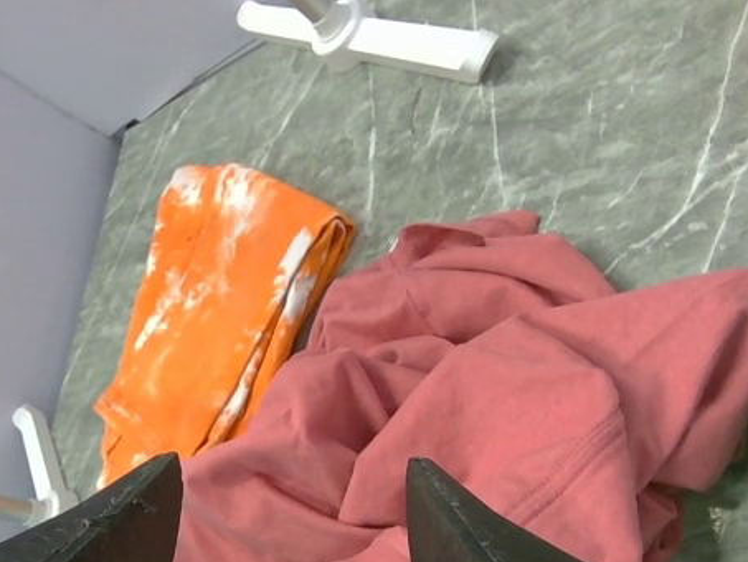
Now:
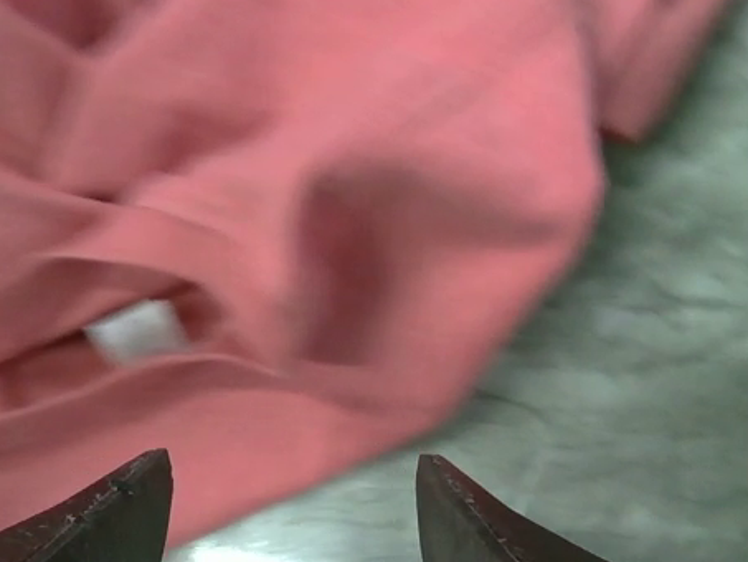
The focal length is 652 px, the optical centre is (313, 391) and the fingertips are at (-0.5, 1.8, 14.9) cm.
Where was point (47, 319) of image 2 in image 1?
out of view
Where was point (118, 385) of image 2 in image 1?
out of view
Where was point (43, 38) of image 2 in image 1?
[339, 450]
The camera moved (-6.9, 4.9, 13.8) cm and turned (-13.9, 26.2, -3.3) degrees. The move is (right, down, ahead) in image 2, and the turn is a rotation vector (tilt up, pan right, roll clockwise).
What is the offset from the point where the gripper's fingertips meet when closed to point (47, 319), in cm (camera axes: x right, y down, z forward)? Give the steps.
Match in image 1: out of view, so can't triangulate
Estimated depth: about 23.7 cm
Right of the camera = (x - centre x) * depth / focal length = (47 - 313) * 23.7 / 652 = -9.7 cm
Down from the camera = (y - centre y) * depth / focal length = (319 - 391) * 23.7 / 652 = -2.6 cm
Offset = (right, down, depth) - fingertips = (-9.7, -2.6, 23.7) - (-0.5, 1.8, 14.9) = (-9.2, -4.4, 8.8) cm
Would the fingertips close on that exact spot? no
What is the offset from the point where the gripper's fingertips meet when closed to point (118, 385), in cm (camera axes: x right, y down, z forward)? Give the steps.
Match in image 1: out of view, so can't triangulate
Estimated depth: about 23.3 cm
Right of the camera = (x - centre x) * depth / focal length = (118 - 313) * 23.3 / 652 = -7.0 cm
Down from the camera = (y - centre y) * depth / focal length = (385 - 391) * 23.3 / 652 = -0.2 cm
Offset = (right, down, depth) - fingertips = (-7.0, -0.2, 23.3) - (-0.5, 1.8, 14.9) = (-6.5, -2.0, 8.4) cm
Would the fingertips close on that exact spot? no
